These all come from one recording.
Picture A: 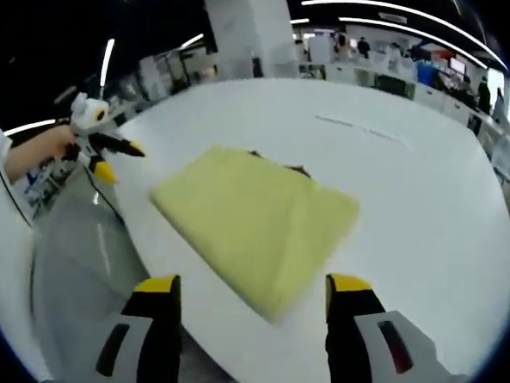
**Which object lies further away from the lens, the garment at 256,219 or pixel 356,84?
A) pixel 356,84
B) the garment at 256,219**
A

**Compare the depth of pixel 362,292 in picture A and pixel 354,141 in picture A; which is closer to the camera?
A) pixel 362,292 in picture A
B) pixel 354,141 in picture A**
A

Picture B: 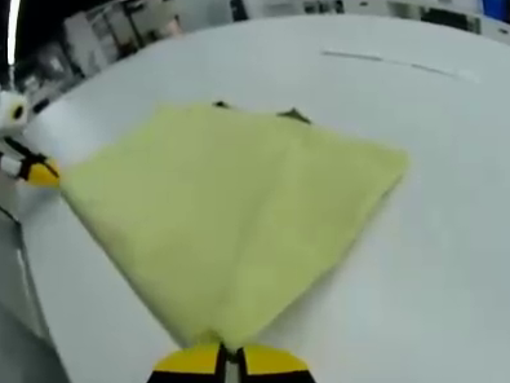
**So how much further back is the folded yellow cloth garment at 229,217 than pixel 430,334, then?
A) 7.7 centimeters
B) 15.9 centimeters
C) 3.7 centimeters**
A

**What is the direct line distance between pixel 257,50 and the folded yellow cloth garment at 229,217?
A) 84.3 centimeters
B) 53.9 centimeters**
B

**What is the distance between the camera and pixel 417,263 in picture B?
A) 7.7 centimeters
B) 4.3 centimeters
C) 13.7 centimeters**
C

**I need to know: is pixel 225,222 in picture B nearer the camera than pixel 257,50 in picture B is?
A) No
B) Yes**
B

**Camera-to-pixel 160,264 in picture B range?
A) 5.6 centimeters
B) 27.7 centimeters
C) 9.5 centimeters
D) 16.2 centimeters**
D

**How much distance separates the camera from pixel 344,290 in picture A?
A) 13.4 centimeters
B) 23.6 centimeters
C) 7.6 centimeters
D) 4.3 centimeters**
C

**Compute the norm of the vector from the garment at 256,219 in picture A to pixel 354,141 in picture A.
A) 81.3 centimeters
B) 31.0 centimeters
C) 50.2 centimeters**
B

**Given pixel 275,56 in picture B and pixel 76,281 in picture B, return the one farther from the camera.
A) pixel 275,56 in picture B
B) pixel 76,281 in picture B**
A

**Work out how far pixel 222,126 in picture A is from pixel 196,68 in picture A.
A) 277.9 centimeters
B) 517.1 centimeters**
B

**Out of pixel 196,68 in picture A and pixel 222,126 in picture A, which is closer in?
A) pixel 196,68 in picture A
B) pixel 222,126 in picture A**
B

